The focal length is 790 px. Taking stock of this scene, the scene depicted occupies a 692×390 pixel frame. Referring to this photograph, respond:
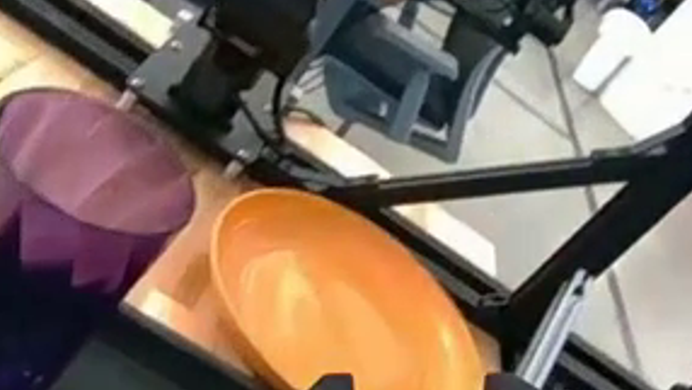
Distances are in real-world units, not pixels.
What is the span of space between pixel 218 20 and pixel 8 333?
380mm

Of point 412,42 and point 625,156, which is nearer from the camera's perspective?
point 625,156

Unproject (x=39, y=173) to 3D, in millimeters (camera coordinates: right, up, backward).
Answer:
(-141, 9, -364)

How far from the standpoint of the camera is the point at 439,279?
770 millimetres

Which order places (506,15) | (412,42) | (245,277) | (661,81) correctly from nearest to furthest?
(245,277)
(506,15)
(412,42)
(661,81)

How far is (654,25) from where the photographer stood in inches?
208.11

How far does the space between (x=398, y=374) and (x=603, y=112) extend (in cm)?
525.6

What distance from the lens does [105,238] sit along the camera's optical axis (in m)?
0.310

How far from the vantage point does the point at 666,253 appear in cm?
419.7

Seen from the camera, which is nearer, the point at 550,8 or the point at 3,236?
the point at 3,236

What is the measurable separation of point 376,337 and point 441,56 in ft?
4.745

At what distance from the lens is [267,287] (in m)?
0.612

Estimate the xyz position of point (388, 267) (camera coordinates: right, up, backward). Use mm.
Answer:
(38, -66, -704)

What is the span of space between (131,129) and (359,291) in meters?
0.353

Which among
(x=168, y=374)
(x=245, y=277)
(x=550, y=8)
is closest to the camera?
(x=168, y=374)

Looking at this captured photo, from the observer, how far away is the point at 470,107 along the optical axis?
2.076 metres

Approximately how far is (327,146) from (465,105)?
1242 millimetres

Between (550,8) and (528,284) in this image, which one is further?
(550,8)

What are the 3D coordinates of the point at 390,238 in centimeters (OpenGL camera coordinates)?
(4.2, -4.1, -72.4)

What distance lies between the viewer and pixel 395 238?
786 millimetres

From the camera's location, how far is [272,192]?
65.5 cm

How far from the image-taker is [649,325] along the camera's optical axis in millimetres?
3374

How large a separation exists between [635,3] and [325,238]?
522.6 centimetres
